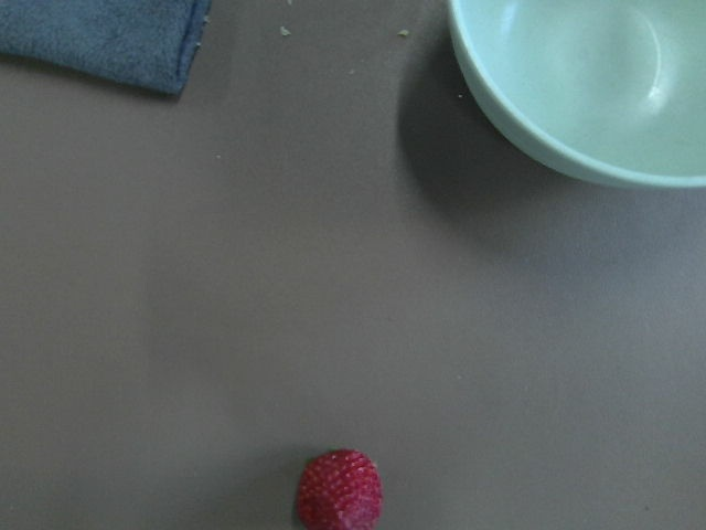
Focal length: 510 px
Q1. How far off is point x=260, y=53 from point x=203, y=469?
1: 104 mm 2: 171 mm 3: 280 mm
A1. 2: 171 mm

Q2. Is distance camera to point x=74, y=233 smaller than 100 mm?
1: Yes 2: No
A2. 2: No

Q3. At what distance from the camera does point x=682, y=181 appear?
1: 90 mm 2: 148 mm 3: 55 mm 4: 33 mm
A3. 2: 148 mm

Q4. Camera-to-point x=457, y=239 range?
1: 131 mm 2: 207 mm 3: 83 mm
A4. 2: 207 mm

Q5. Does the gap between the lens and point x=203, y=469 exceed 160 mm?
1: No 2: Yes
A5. 2: Yes

